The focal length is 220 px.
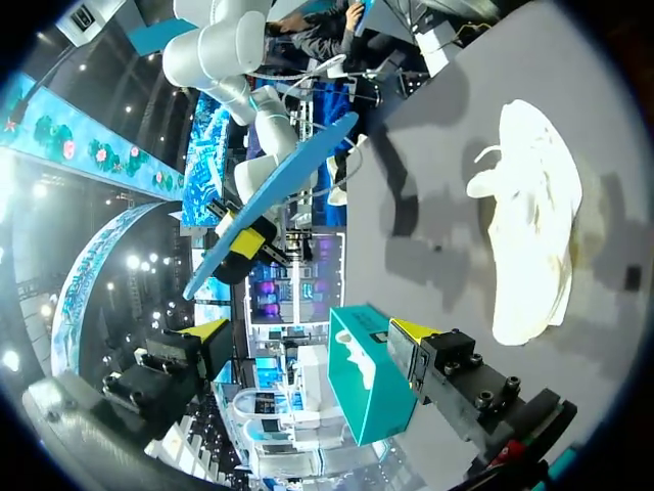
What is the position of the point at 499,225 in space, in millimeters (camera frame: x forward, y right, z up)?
(157, 175, 19)

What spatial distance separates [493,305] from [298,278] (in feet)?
16.60

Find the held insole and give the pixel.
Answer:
(276, 194)

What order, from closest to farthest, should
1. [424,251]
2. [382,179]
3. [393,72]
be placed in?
[424,251] < [382,179] < [393,72]

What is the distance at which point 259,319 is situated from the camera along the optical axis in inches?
224.37

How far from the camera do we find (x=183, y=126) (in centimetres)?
443.0

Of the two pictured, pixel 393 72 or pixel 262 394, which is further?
pixel 262 394

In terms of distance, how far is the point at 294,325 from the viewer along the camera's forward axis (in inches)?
226.54

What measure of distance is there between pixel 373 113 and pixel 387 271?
2090 millimetres

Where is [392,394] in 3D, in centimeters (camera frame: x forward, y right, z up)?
(37.1, 15.8, -32.5)

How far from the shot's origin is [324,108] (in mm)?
2182

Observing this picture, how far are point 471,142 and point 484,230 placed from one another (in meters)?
0.16

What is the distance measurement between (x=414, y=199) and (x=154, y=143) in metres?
5.62

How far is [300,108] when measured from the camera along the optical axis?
234.5 centimetres

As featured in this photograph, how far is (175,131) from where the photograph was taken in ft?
13.77

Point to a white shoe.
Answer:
(531, 220)

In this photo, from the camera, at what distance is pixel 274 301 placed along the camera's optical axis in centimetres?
577.5

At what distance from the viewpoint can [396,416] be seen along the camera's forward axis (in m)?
0.38

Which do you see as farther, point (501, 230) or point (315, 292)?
point (315, 292)
